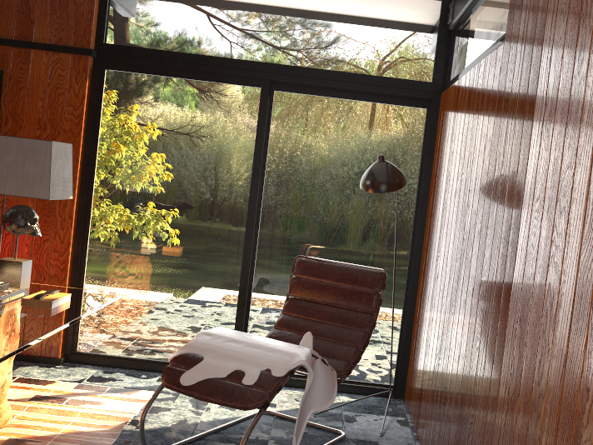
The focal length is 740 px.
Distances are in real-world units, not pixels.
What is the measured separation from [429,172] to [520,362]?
8.41ft

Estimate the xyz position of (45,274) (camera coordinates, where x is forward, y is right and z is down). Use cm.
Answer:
(472, -156, 32)

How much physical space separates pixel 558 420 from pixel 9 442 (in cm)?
256

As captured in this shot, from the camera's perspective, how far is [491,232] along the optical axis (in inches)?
109

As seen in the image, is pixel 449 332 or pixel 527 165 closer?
pixel 527 165

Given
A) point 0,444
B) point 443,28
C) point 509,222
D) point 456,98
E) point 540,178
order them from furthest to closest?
point 443,28 > point 456,98 > point 0,444 > point 509,222 > point 540,178

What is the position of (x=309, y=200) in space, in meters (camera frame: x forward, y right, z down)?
(4.74, 0.08, -0.14)

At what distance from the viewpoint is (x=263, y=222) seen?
476 centimetres

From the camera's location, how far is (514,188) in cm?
249

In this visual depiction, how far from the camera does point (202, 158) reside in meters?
4.71

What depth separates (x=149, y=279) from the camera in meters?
4.77

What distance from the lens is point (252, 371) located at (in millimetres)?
3264

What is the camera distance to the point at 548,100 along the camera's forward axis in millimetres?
2196

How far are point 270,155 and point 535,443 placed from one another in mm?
3076

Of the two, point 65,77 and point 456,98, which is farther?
point 65,77

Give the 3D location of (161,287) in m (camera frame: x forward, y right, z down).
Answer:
(4.77, -0.85, 0.41)

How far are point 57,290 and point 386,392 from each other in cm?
206

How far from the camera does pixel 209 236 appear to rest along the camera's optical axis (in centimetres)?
474

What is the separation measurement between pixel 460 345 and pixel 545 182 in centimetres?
116

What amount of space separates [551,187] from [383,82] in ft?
8.78

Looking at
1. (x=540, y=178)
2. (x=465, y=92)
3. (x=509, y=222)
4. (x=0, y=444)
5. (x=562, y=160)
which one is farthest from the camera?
(x=465, y=92)

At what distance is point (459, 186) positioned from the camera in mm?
3578

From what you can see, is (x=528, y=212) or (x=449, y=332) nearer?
(x=528, y=212)
